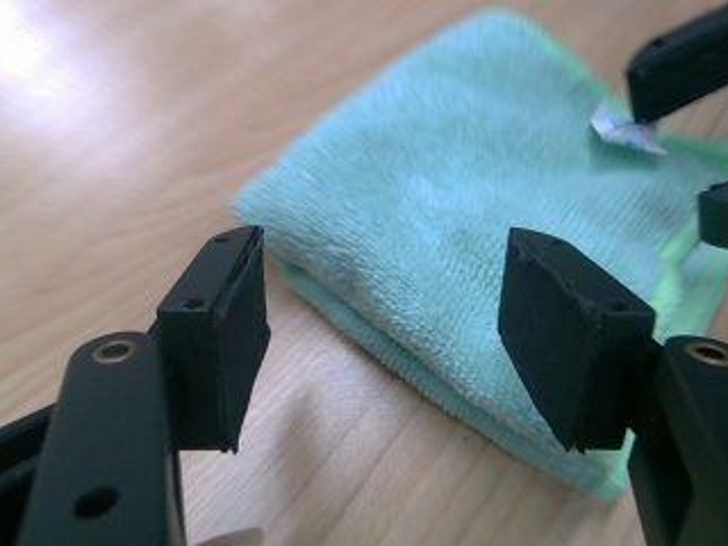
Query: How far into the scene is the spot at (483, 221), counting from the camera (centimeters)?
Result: 14.8 cm
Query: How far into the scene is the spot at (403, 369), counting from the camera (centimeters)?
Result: 13.5 cm
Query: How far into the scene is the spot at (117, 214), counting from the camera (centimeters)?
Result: 16.7 cm
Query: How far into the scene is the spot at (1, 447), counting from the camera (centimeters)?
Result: 6.3 cm
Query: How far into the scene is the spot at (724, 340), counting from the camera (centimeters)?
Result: 14.4 cm
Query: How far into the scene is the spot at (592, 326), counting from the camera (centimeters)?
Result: 7.1 cm
